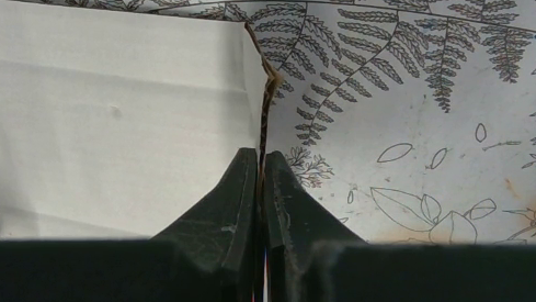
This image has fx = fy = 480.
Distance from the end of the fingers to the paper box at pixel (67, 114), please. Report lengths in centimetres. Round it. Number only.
8

